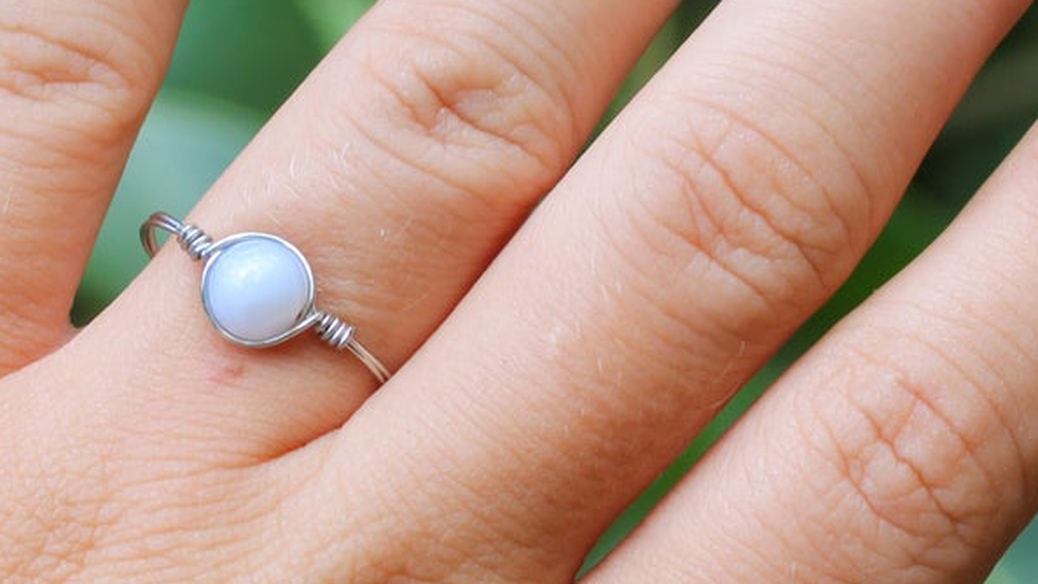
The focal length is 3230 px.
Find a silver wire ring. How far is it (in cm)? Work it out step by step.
Pixel: (257, 287)
Opposite edges: (145, 219), (388, 371)
Size in pixels = √((388 − 145)² + (371 − 219)²) = 287 px
Actual size ≈ 1.9 cm
Distance from the camera = focal length × actual size ÷ size in pixels = 3230 × 1.9 ÷ 287 = 21.4 cm
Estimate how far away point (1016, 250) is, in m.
0.21
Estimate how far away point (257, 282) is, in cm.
21.4
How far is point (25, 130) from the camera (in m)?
0.22
